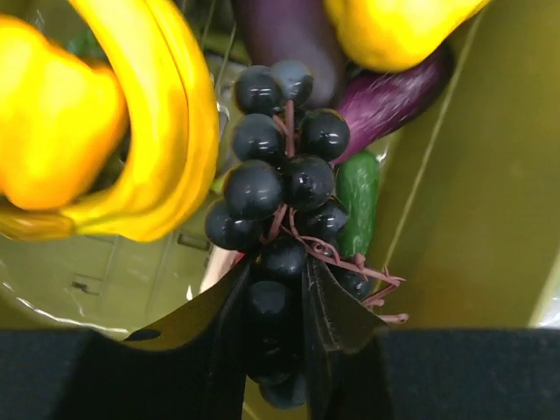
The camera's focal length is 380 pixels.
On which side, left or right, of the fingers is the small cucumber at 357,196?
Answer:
My answer: right.
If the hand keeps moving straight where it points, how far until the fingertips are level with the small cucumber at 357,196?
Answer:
0.088 m more.
